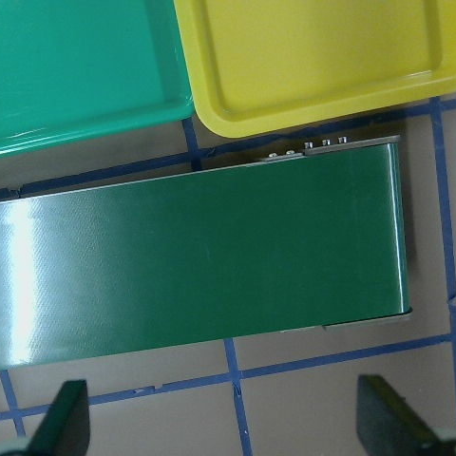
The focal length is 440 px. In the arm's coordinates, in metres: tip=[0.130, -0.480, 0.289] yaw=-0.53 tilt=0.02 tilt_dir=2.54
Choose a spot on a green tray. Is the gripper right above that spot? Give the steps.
Green tray: pixel (29, 75)
Spot straight below the gripper: (206, 265)
Error right in the image ≈ -0.166 m
Error up in the image ≈ 0.178 m
Image right, in the arm's axes = (cos(yaw), sin(yaw)) = (cos(-0.53), sin(-0.53)) = (0.863, -0.506)
Image up, in the arm's axes = (-sin(yaw), cos(yaw)) = (0.506, 0.863)
Move = error right × image right + error up × image up = -0.166 × (0.863, -0.506) + 0.178 × (0.506, 0.863) = (-0.053, 0.238) m
New position = tip + move = (0.130, -0.480) + (-0.053, 0.238) = (0.077, -0.242) m
Length of the move = √((-0.053)² + 0.238²) = 0.244 m
Lined up (within 0.02 m)? 0.244 ≥ 0.02, so no
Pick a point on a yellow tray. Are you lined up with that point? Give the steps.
Yellow tray: pixel (275, 64)
Spot straight below the gripper: (206, 265)
Error right in the image ≈ 0.069 m
Error up in the image ≈ 0.183 m
Image right, in the arm's axes = (cos(yaw), sin(yaw)) = (cos(-0.53), sin(-0.53)) = (0.863, -0.506)
Image up, in the arm's axes = (-sin(yaw), cos(yaw)) = (0.506, 0.863)
Move = error right × image right + error up × image up = 0.069 × (0.863, -0.506) + 0.183 × (0.506, 0.863) = (0.152, 0.123) m
New position = tip + move = (0.130, -0.480) + (0.152, 0.123) = (0.282, -0.357) m
Length of the move = √(0.152² + 0.123²) = 0.196 m
Lined up (within 0.02 m)? 0.196 ≥ 0.02, so no
